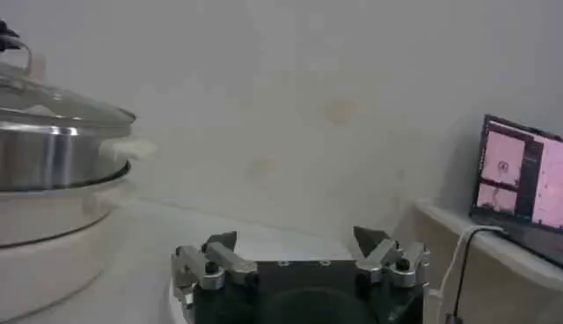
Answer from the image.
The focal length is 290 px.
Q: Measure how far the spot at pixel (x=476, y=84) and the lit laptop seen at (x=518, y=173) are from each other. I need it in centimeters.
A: 24.5 cm
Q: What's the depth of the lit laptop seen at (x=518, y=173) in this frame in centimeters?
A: 70.8 cm
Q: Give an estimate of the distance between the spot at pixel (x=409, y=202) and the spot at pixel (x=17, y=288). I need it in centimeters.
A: 77.0 cm
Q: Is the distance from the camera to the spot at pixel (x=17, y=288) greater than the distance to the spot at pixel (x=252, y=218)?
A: no
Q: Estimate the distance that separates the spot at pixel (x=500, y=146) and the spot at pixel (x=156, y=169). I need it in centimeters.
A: 83.6 cm
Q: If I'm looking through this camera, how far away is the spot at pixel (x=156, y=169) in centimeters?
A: 66.7 cm
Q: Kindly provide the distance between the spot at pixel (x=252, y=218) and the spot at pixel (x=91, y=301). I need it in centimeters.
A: 40.1 cm
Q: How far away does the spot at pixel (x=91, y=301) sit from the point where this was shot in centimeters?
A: 34.3 cm
